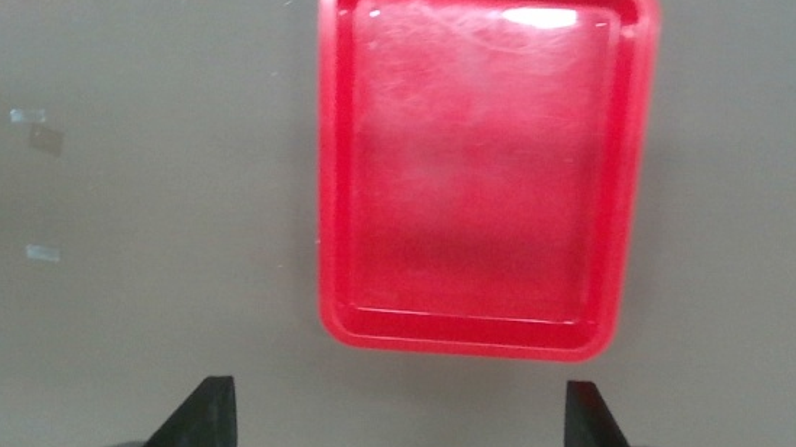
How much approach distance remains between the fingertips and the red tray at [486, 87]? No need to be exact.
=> 0.33 m
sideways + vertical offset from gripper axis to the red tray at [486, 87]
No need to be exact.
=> right by 0.05 m; up by 0.11 m
